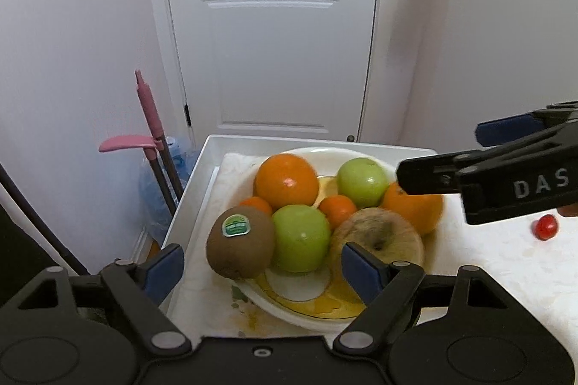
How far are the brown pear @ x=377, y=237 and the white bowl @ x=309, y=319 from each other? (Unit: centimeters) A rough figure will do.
My estimate is 8 cm.
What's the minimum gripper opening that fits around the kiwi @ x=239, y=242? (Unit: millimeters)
Maybe 48 mm.
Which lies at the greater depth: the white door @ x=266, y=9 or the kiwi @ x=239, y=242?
The white door is further.
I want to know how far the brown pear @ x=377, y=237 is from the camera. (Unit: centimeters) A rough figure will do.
I'd say 22 cm.
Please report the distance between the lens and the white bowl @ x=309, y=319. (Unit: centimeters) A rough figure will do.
21 cm or so.
